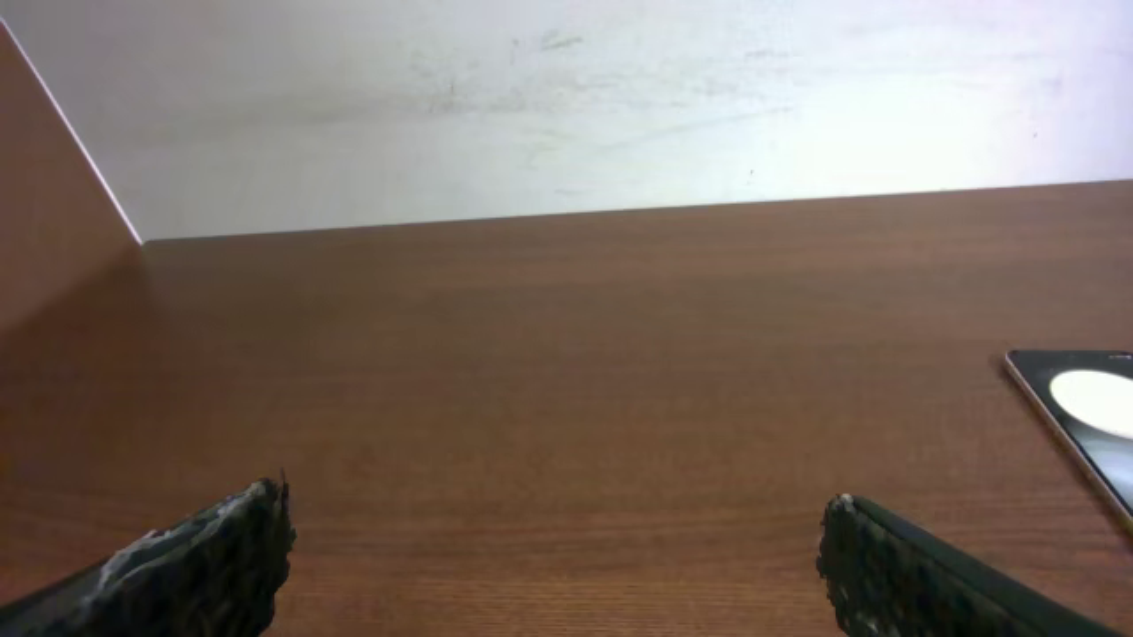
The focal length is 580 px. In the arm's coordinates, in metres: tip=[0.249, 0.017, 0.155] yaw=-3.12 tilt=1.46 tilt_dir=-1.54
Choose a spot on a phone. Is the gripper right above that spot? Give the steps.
Phone: pixel (1075, 383)
Going straight down, the gripper lands: below the picture
Offset right in the picture: about 0.283 m
Offset up in the picture: about 0.201 m
Picture right, in the arm's axes = (cos(yaw), sin(yaw)) = (cos(-3.12), sin(-3.12)) = (-1.000, -0.022)
Picture up, in the arm's axes = (-sin(yaw), cos(yaw)) = (0.022, -1.000)
Move = offset right * picture right + offset up * picture up = 0.283 * (-1.000, -0.022) + 0.201 * (0.022, -1.000) = (-0.279, -0.207) m
Target = tip + move = (0.249, 0.017) + (-0.279, -0.207) = (-0.030, -0.190) m
Distance to move = sqrt((-0.279)^2 + (-0.207)^2) = 0.347 m
Lined up (within 0.02 m)? 0.347 >= 0.02, so no
